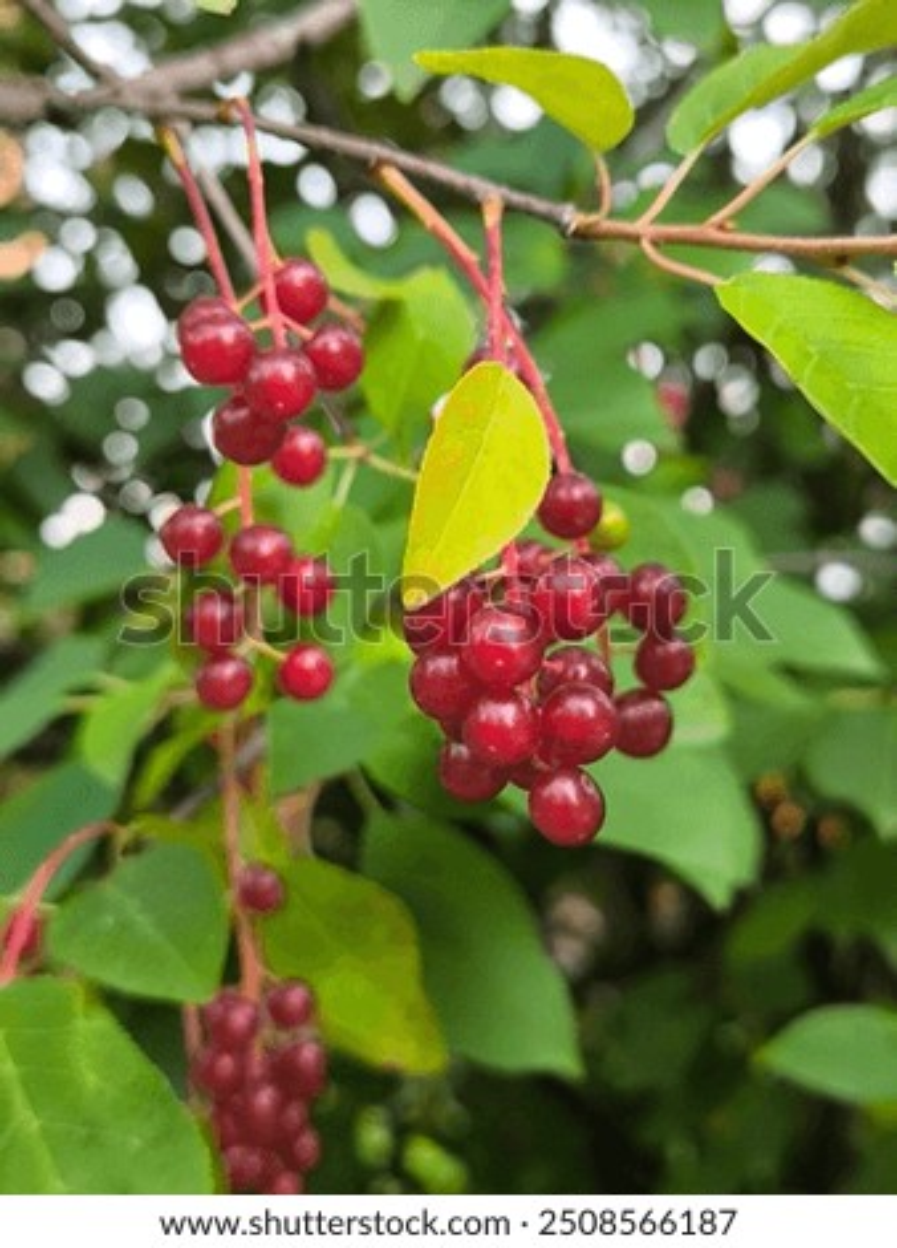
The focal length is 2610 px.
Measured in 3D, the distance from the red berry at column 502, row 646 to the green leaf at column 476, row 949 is 5.6 in.
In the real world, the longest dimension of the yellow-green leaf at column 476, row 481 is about 1.0 in.
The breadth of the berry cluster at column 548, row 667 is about 1.2 in.
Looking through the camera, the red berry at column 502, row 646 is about 11.3 in away.
